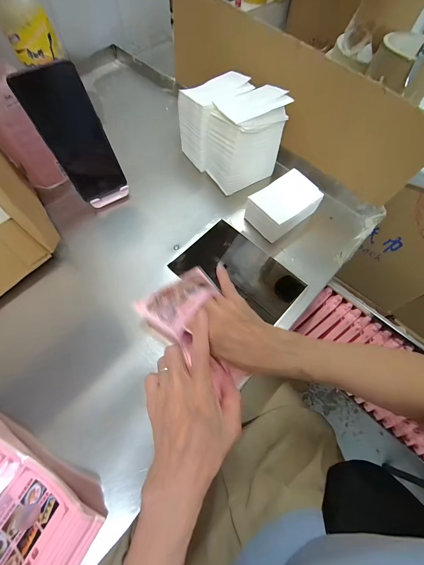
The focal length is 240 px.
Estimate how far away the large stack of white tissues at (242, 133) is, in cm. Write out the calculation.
Opposite edges: (230, 71), (230, 195)
Physical size ≈ 20.7 cm
Apparent size = 195 - 71 = 124 px
Depth = focal length * physical size / apparent size = 240 * 20.7 / 124 = 40.1 cm
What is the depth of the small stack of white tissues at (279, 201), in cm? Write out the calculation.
Opposite edges: (252, 226), (311, 182)
Physical size ≈ 12.0 cm
Apparent size = sqrt((311 - 252)^2 + (226 - 182)^2) = 74 px
Depth = focal length * physical size / apparent size = 240 * 12.0 / 74 = 38.9 cm
